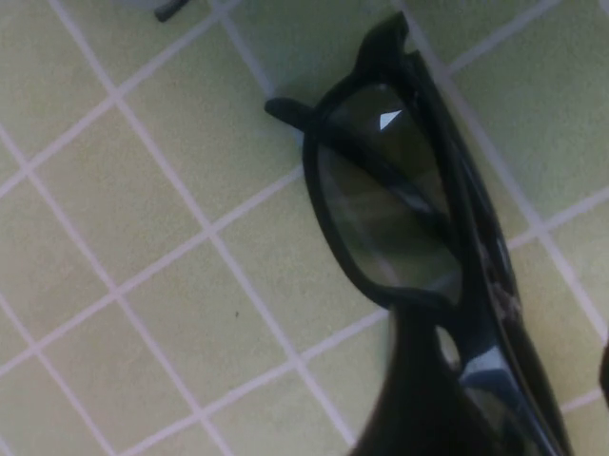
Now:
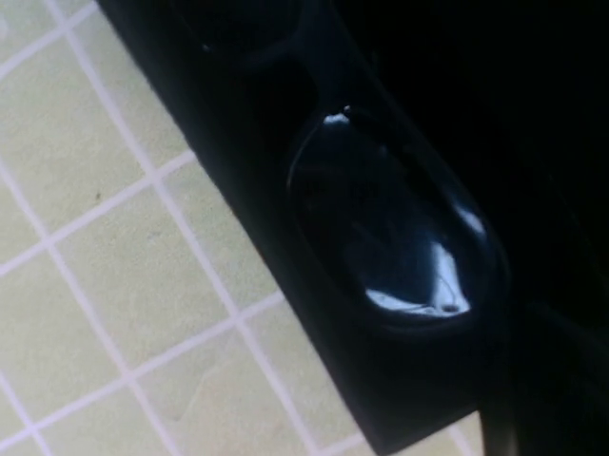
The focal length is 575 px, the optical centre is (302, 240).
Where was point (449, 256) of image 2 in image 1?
out of view
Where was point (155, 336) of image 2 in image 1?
out of view
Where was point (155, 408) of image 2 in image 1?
out of view
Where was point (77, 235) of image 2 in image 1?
out of view
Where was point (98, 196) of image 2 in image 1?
out of view
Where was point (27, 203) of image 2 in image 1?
out of view
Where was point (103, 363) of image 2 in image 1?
out of view
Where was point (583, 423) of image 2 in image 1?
on the gripper
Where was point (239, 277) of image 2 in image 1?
out of view
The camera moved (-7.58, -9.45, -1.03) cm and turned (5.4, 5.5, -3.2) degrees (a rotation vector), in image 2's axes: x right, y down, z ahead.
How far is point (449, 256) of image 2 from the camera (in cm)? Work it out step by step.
Same point in image 1: out of view, so can't triangulate
Estimated depth ≈ 13.1 cm
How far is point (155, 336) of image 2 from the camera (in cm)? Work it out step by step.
Same point in image 1: out of view, so can't triangulate
Estimated depth ≈ 18.0 cm
